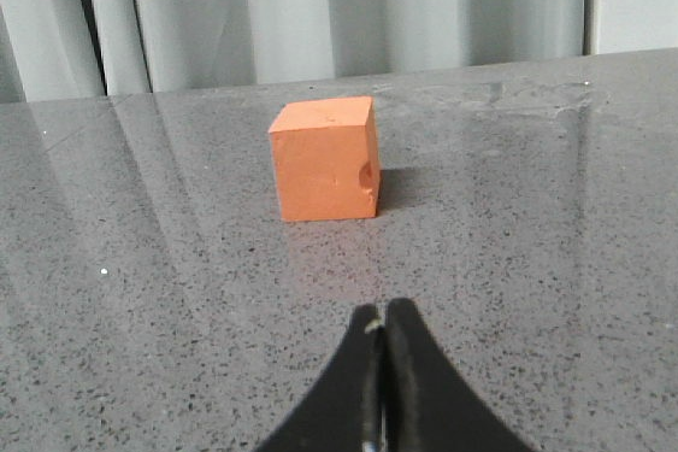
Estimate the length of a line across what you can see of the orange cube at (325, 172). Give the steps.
True size ≈ 8.0 cm
Opposite edges: (319, 101), (330, 218)
Size in the image = √((330 - 319)² + (218 - 101)²) = 118 px
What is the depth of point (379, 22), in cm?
70.6
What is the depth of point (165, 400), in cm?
23.9
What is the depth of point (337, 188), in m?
0.366
